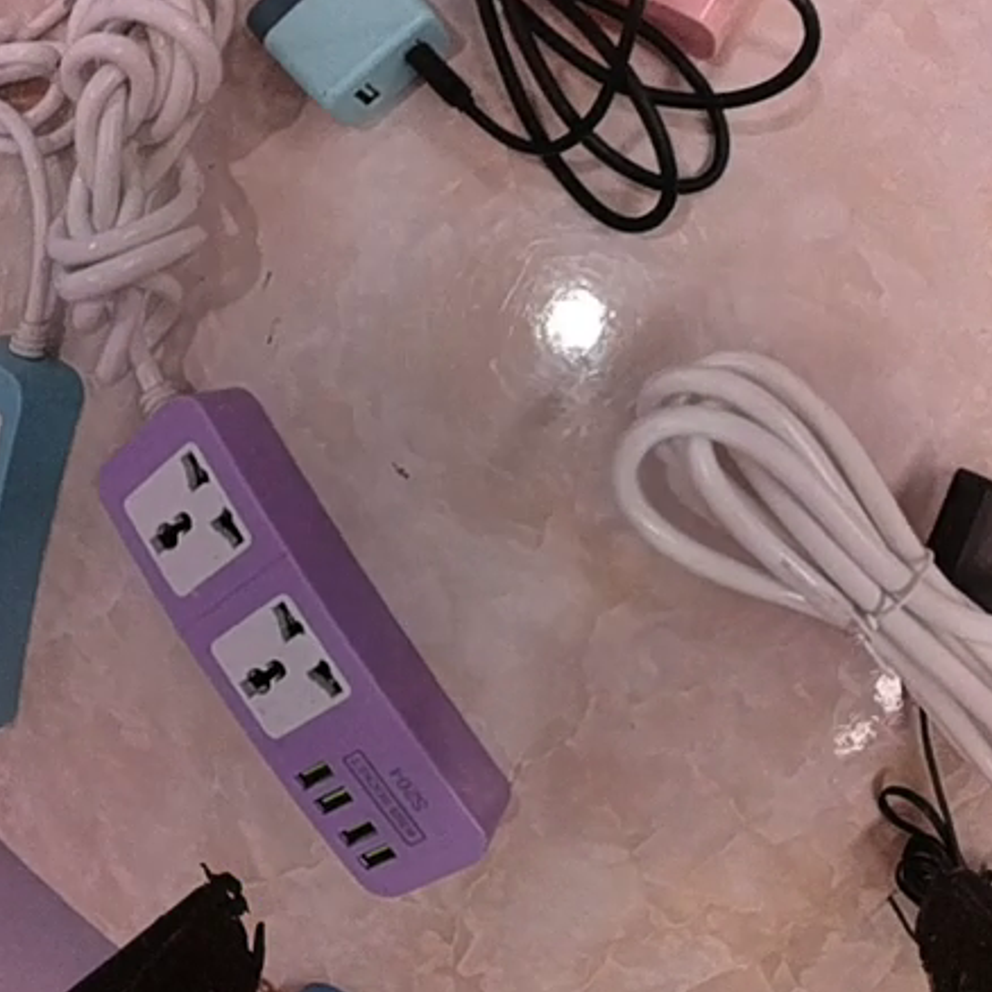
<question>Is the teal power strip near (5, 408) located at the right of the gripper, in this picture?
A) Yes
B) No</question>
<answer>B</answer>
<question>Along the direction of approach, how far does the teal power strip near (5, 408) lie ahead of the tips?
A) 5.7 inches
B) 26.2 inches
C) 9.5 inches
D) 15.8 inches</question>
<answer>A</answer>
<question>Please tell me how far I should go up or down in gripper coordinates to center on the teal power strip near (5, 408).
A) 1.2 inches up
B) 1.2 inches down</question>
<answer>A</answer>
